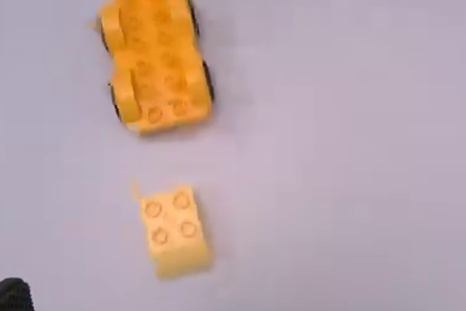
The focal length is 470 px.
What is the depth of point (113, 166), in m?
0.293
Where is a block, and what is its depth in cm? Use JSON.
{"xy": [178, 250], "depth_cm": 26.7}
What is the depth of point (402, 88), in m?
0.307
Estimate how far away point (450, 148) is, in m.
0.298
